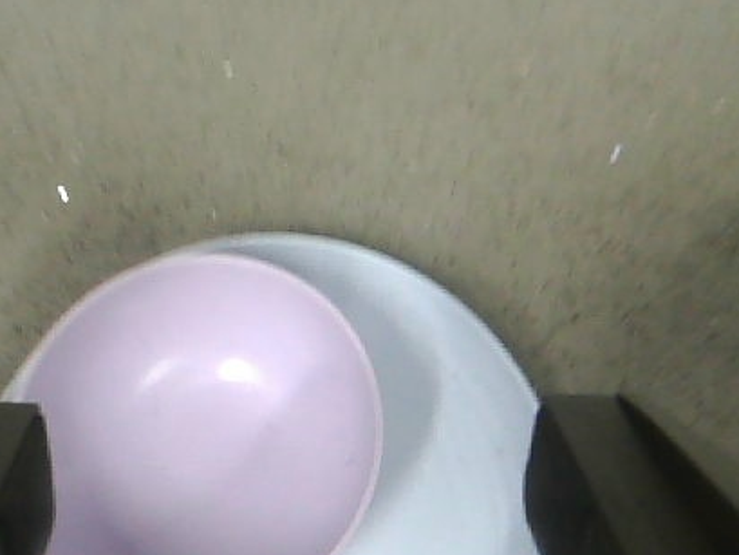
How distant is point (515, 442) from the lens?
1.160 feet

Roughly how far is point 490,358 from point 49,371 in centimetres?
16.8

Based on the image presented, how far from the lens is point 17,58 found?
462 mm

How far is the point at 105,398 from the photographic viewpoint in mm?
349

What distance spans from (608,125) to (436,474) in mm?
193

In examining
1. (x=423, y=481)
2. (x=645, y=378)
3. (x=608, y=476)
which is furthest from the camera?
(x=645, y=378)

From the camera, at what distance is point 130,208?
1.373 feet

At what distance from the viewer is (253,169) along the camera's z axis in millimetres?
429

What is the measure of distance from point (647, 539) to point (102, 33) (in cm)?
44.5

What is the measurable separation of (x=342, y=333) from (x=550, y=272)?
0.395 ft

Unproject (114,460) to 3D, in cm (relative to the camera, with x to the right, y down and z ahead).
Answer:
(-10.0, 7.2, 34.9)

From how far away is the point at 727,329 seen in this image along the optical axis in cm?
39.3

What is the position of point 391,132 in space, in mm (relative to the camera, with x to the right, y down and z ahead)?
(11, -71, 438)

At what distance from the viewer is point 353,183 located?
1.394 ft

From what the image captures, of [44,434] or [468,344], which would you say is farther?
[468,344]

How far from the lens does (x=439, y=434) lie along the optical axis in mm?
361

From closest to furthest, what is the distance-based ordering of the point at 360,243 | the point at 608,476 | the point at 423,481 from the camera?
1. the point at 608,476
2. the point at 423,481
3. the point at 360,243

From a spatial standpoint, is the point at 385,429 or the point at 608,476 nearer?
the point at 608,476

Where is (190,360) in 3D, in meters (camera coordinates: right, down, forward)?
(-0.073, 0.034, 0.363)

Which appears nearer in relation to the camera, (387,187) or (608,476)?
(608,476)

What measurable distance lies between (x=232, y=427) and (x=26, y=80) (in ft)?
0.750

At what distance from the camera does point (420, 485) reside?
1.162ft

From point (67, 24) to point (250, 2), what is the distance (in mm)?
101
